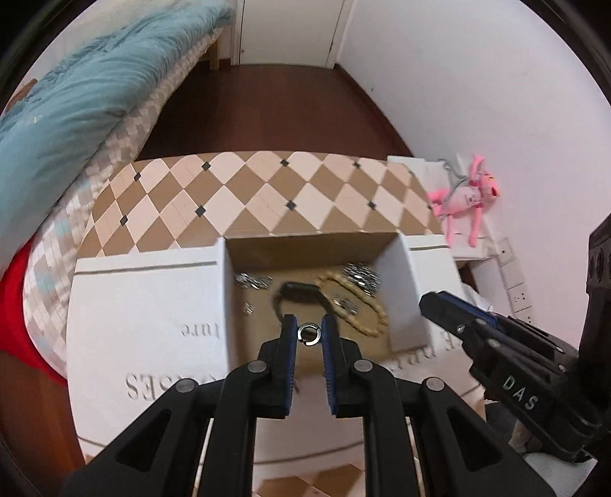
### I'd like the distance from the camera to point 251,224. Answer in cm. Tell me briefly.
28.3 centimeters from the camera.

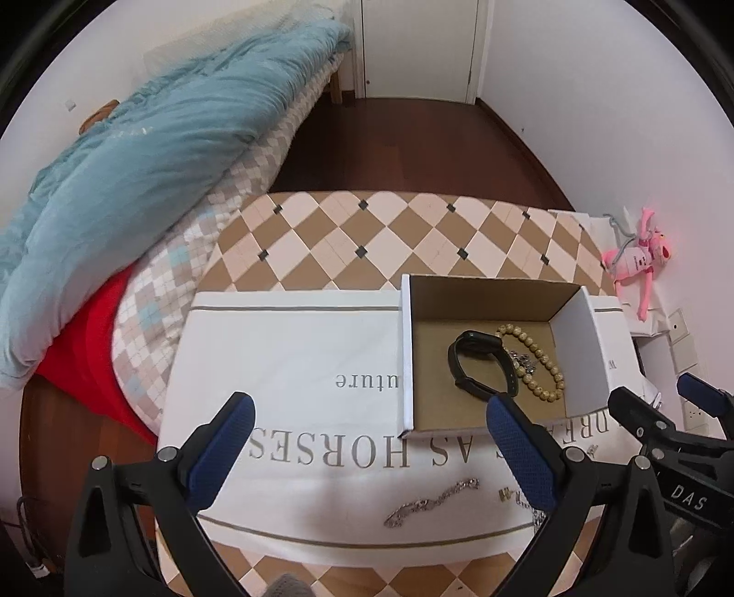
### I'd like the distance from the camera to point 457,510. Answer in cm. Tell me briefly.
18.7 centimeters from the camera.

